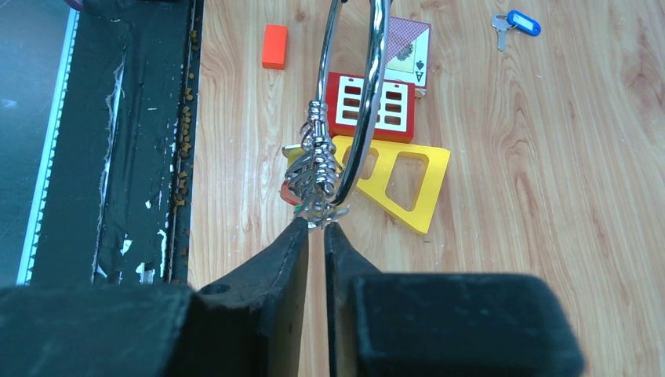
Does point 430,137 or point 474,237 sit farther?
point 430,137

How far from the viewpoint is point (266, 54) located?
0.38 metres

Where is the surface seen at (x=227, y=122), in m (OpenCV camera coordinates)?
(-0.110, -0.069, 0.365)

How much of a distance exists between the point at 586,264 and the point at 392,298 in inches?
17.04

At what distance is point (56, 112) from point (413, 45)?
0.39 metres

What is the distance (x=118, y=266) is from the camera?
31.9 cm

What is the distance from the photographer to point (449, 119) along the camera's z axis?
15.32 inches

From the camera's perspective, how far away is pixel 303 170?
155 millimetres

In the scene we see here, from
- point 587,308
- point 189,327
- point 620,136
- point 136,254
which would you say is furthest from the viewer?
point 620,136

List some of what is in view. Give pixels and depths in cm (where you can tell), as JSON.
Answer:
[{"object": "playing card", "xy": [409, 45], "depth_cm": 38.5}, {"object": "red window block", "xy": [396, 133]}, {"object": "keyring", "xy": [379, 78]}, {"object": "keys", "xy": [501, 24], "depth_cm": 42.8}, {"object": "blue-headed key", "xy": [521, 22], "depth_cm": 42.5}]

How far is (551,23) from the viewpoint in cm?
43.8

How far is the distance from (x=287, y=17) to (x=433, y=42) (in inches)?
7.13

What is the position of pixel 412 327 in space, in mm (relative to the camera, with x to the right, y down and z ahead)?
(8, 13, 31)

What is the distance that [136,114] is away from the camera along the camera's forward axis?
359 mm

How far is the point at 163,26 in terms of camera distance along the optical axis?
15.16 inches

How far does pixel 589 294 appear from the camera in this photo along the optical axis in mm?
353

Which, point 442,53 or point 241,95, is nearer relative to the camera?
point 241,95

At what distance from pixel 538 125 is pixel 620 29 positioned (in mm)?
200
